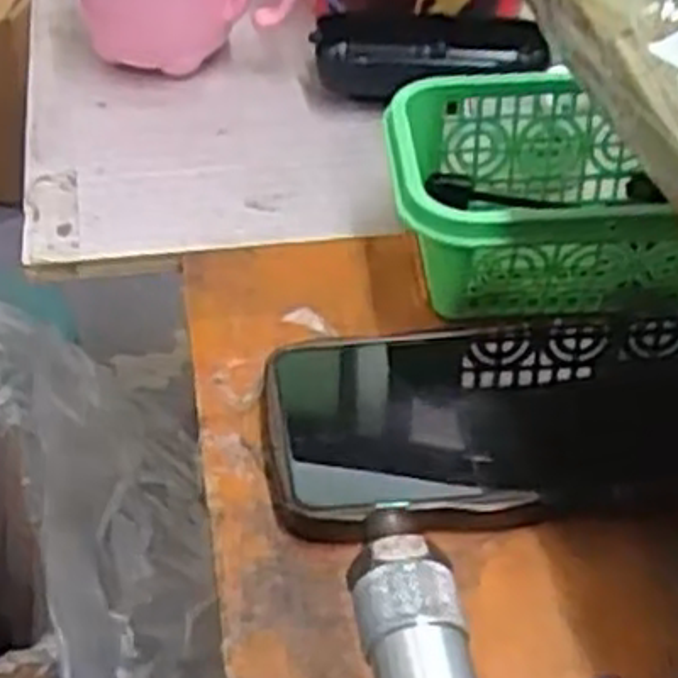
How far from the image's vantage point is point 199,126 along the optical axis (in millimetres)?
528

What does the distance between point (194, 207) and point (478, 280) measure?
138mm

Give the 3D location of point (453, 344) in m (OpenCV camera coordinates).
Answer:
(0.040, 0.002, 0.405)

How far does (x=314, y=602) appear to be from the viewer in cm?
33.3

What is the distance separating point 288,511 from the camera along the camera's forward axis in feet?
1.144

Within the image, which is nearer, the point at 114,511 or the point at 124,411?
the point at 114,511

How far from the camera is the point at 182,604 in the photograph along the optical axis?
1.899 feet

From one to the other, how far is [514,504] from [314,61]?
11.05 inches

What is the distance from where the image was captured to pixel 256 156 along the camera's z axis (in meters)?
0.507

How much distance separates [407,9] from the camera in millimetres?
556

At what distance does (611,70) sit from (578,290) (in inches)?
4.58

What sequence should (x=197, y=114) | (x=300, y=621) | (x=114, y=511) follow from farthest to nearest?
(x=114, y=511) → (x=197, y=114) → (x=300, y=621)

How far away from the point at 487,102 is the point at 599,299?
0.290 ft

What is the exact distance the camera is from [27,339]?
79.0 cm

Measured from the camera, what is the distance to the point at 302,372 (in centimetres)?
40.3

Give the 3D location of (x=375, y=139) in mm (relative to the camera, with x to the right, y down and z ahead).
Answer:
(16, -88, 507)

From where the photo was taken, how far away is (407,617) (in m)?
0.247

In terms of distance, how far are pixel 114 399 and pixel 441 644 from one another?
61.5 cm

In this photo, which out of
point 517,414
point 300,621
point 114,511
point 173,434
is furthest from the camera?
point 173,434

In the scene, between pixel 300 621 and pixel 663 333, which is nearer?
pixel 300 621

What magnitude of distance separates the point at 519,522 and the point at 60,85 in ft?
1.066

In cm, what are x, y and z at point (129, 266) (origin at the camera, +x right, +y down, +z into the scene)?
(-8.6, -3.0, 46.1)
